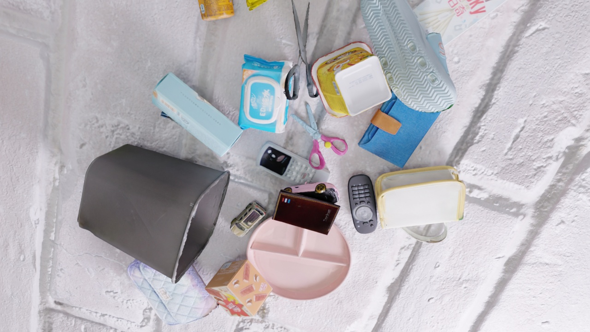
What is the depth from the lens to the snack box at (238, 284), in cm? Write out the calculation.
Edges: (218, 270), (260, 306)
Real size parallel to the image plane ≈ 12.2 cm
Size in pixels = √((260 - 218)² + (306 - 270)²) = 55 px
Focal length ≈ 420 px
Distance = focal length · real size / size in pixels = 420 · 12.2 / 55 = 93.2 cm
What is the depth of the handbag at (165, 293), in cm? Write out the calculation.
Edges: (136, 259), (183, 324)
Real size parallel to the image plane ≈ 18.0 cm
Size in pixels = √((183 - 136)² + (324 - 259)²) = 80 px
Distance = focal length · real size / size in pixels = 420 · 18.0 / 80 = 94.5 cm
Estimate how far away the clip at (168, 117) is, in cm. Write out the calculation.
Edges: (160, 112), (181, 126)
Real size parallel to the image plane ≈ 4.9 cm
Size in pixels = √((181 - 160)² + (126 - 112)²) = 25 px
Distance = focal length · real size / size in pixels = 420 · 4.9 / 25 = 82.3 cm
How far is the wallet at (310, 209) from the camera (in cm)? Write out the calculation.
Edges: (276, 202), (334, 219)
Real size parallel to the image plane ≈ 12.1 cm
Size in pixels = √((334 - 276)² + (219 - 202)²) = 60 px
Distance = focal length · real size / size in pixels = 420 · 12.1 / 60 = 84.7 cm
